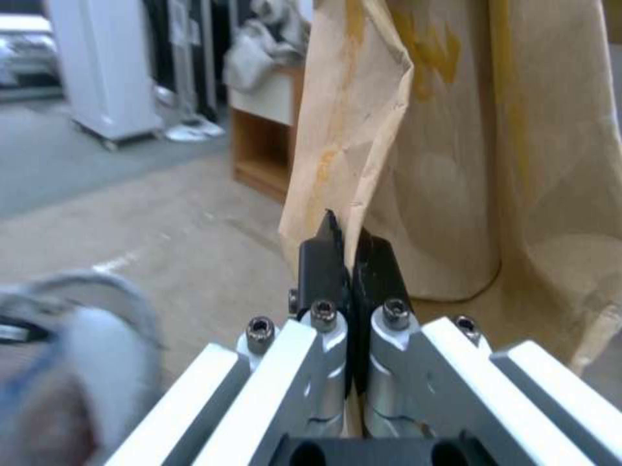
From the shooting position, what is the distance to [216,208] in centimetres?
137.7

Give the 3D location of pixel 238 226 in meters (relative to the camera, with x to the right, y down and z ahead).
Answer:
(-0.297, -0.003, 1.262)

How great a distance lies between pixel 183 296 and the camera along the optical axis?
3.106 feet

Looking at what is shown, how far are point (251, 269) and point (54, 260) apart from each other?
66.2 cm

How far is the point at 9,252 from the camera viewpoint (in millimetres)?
1079

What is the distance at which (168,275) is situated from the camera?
3.334 feet

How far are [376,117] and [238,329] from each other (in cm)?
79.9

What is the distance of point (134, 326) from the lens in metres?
0.401

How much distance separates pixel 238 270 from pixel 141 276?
304 mm

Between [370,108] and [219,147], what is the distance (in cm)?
193.1

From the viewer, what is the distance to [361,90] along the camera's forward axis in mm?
138

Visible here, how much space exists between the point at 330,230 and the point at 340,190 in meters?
0.018

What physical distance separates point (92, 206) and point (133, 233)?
1.007 ft

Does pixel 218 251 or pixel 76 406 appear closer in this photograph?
pixel 76 406

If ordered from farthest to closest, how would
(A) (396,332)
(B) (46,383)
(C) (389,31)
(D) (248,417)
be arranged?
(B) (46,383), (C) (389,31), (A) (396,332), (D) (248,417)

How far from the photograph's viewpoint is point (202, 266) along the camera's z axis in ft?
3.475

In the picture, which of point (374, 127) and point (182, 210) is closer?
point (374, 127)

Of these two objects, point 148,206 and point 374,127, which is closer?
point 374,127

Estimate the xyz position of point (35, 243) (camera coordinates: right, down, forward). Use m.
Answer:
(-0.990, 0.045, 1.119)

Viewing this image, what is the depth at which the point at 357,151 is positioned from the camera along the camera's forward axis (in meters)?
0.134

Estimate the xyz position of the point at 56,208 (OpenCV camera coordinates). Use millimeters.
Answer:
(-1083, -58, 1324)

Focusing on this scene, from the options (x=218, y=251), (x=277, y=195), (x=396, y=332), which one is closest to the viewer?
(x=396, y=332)

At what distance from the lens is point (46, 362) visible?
374mm
